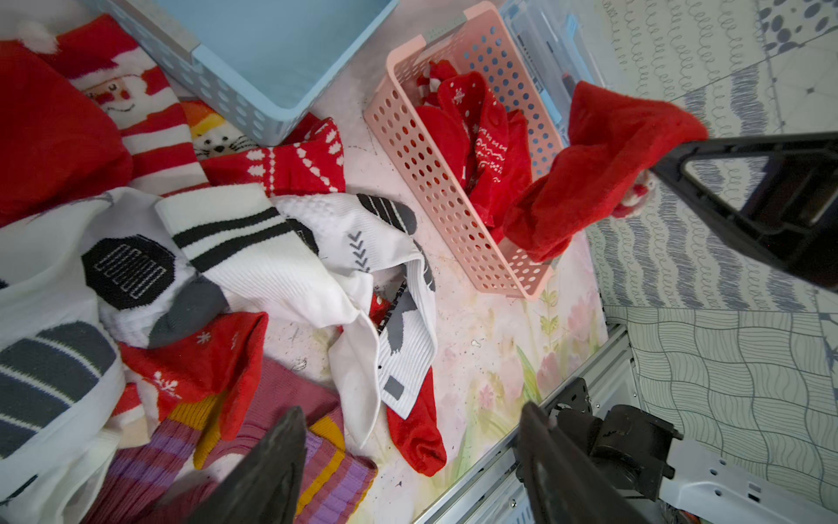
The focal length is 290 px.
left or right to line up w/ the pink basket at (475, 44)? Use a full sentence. The pink basket at (475, 44) is positioned to the gripper's right.
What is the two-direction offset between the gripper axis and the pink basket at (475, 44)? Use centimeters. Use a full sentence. To line the gripper up with the pink basket at (475, 44) in its own frame, it should move 8.6cm to the right and 14.7cm up.
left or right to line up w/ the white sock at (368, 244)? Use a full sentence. The white sock at (368, 244) is positioned to the gripper's left.
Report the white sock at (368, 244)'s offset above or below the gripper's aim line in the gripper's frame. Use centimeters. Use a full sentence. The gripper's vertical error to the white sock at (368, 244), expressed in its own frame, is 3.1cm down.
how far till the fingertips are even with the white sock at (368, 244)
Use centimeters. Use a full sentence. The approach depth from the fingertips to the white sock at (368, 244) is about 19.5cm.
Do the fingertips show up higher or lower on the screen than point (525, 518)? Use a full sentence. The fingertips are higher in the shot.
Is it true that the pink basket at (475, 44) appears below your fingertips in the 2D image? No.
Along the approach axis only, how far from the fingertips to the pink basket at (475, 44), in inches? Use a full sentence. The approach depth from the fingertips to the pink basket at (475, 44) is about 16.4in.
